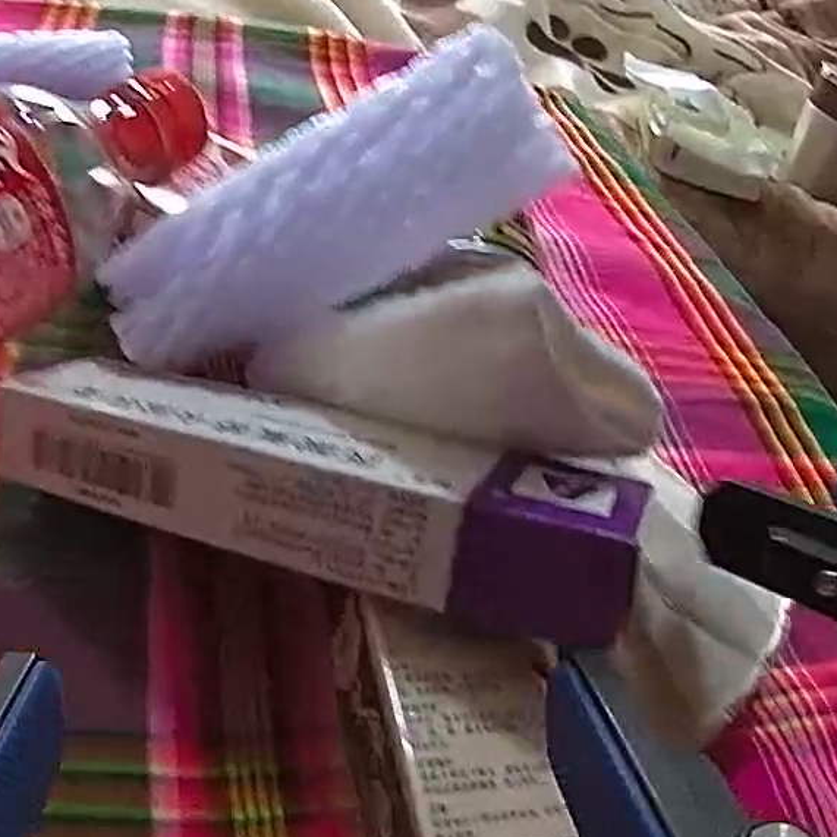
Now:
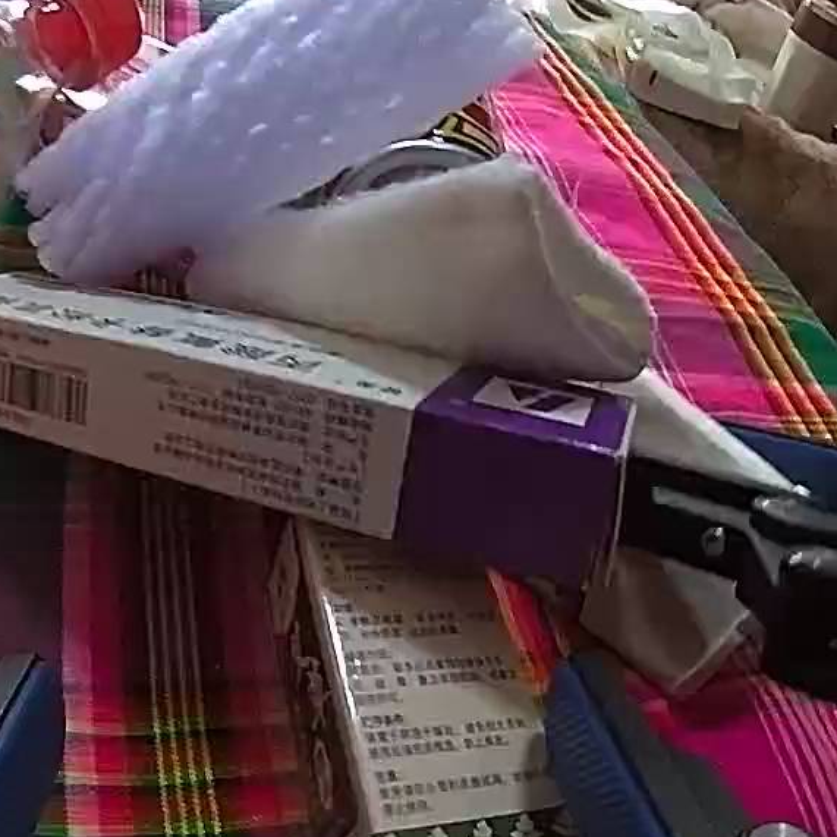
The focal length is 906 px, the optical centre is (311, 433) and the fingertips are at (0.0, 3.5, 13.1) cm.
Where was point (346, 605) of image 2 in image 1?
[402, 665]
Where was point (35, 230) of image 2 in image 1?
[117, 321]
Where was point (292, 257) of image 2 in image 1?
[342, 352]
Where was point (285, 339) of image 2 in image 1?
[343, 431]
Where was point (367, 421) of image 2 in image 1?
[422, 511]
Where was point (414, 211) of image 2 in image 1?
[443, 316]
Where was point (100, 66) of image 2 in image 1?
[172, 166]
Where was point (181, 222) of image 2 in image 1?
[250, 319]
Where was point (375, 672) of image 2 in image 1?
[428, 722]
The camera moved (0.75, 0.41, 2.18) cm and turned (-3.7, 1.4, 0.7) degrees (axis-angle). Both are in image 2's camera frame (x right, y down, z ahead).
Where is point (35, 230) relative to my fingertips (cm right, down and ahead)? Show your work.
Match in image 1: (117, 321)
Lens distortion: too large to triangulate
Depth by eye: about 17.6 cm
Right of the camera: about -5.6 cm
Down from the camera: about -4.1 cm
Offset = (right, down, depth) - fingertips = (-5.6, -4.1, 17.6) - (0.0, 3.5, 13.1) = (-5.6, -7.6, 4.5) cm
Between the fingers? no
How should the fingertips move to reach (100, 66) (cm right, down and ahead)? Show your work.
Match in image 1: (172, 166)
Lens distortion: too large to triangulate
Depth by eye: about 20.3 cm
Right of the camera: about -5.1 cm
Down from the camera: about -8.9 cm
Offset = (right, down, depth) - fingertips = (-5.1, -8.9, 20.3) - (0.0, 3.5, 13.1) = (-5.1, -12.4, 7.2) cm
Between the fingers? no
